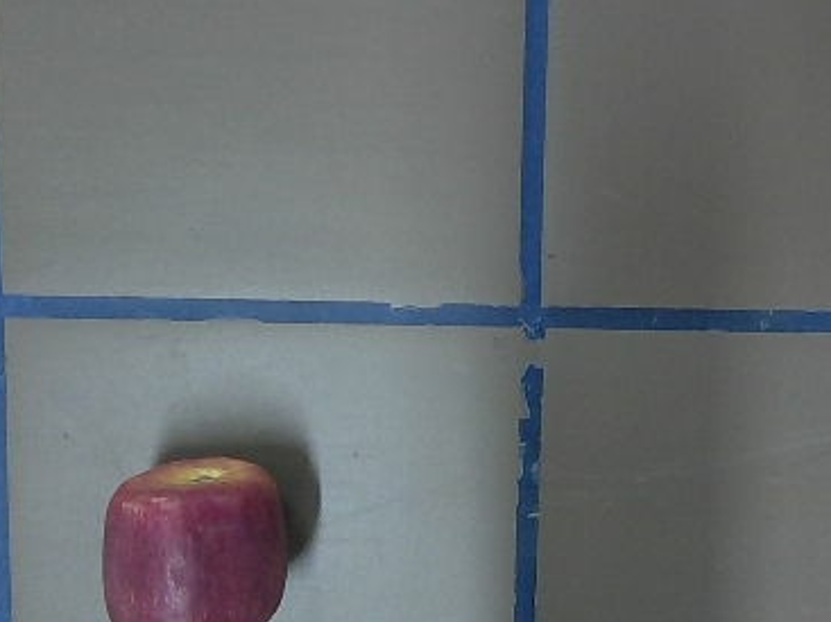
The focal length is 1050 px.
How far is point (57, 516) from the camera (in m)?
0.477
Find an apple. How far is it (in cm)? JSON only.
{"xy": [195, 557], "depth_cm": 41.1}
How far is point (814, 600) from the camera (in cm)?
48.5
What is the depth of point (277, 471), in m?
0.476
